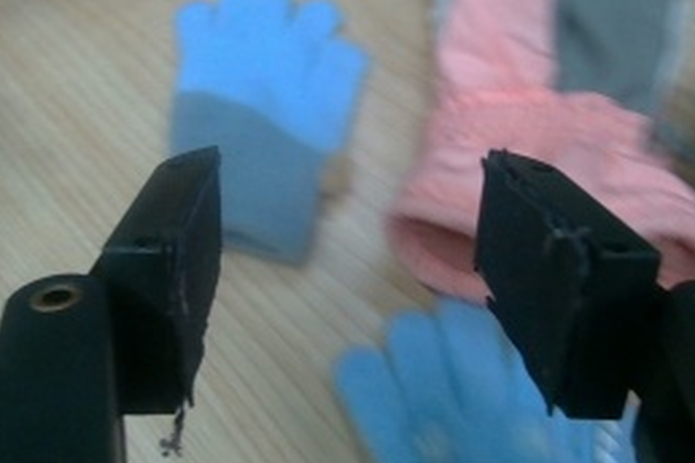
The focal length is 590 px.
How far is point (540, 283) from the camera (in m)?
0.080
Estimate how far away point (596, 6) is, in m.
0.229
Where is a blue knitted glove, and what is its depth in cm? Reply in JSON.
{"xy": [270, 71], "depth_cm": 25.2}
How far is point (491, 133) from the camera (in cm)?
19.3
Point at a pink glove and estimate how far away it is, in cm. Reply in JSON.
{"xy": [502, 109], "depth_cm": 19.8}
